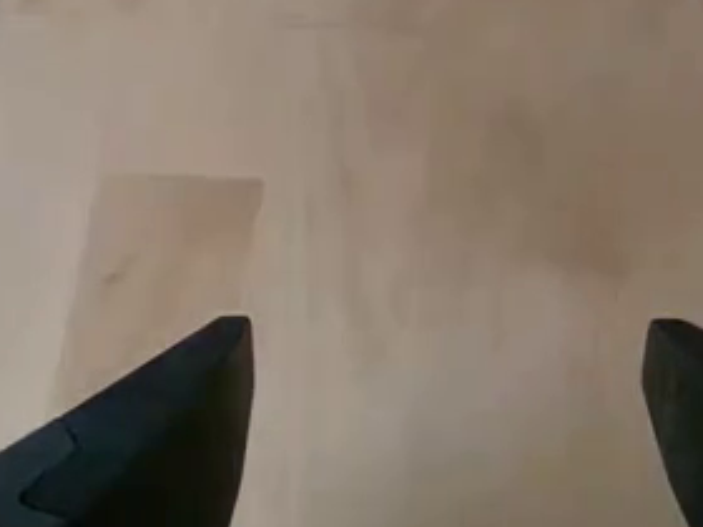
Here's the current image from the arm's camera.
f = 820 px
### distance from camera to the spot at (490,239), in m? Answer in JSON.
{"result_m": 0.201}

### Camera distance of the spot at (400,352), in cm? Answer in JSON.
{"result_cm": 19.8}

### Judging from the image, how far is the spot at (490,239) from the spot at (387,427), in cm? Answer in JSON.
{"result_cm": 5.2}

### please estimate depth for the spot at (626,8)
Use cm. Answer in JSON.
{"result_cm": 20.8}

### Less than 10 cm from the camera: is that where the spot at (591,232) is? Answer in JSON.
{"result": false}

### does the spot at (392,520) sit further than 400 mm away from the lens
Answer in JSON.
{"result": false}

